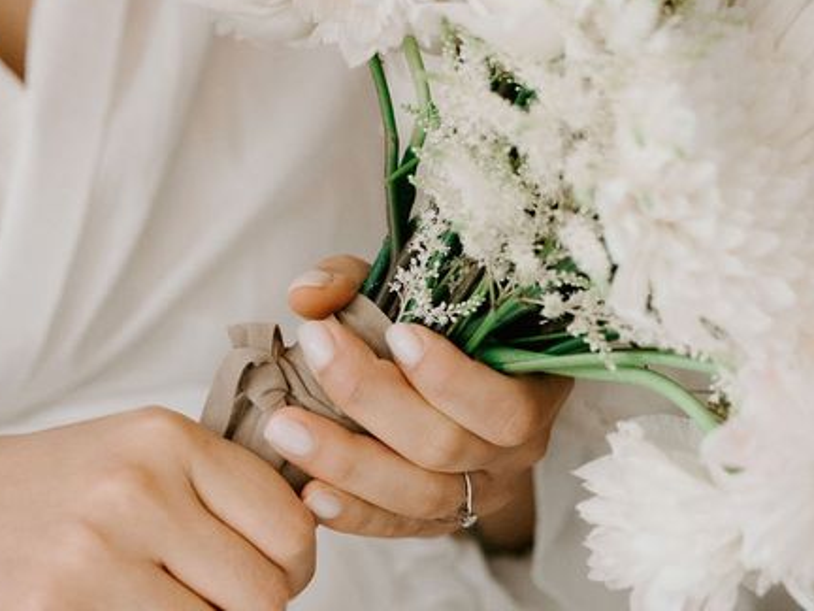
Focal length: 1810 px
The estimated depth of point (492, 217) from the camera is 48 centimetres.
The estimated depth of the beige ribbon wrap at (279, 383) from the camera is 57 centimetres.
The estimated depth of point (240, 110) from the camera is 71 centimetres.
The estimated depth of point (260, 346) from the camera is 57 centimetres.
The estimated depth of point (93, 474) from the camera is 55 centimetres.
